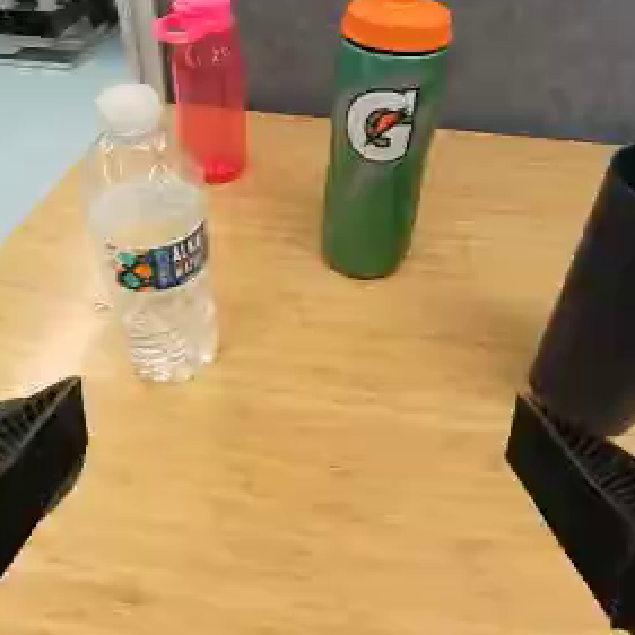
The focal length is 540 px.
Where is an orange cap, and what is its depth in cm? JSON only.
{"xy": [398, 14], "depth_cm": 32.3}
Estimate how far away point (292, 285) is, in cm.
44.0
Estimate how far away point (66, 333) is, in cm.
39.2
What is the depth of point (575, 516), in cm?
14.1
